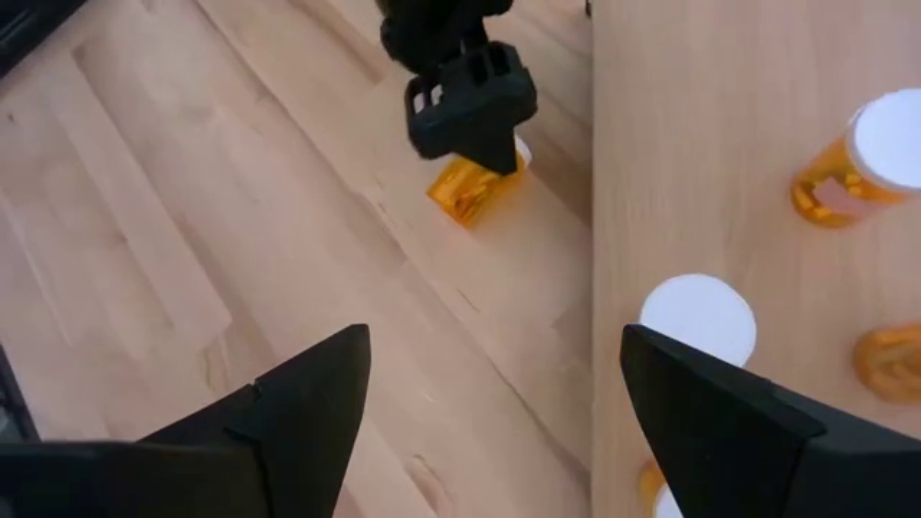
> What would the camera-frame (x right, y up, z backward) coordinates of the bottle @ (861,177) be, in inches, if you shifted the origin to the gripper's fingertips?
(6.6, 2.2, -3.6)
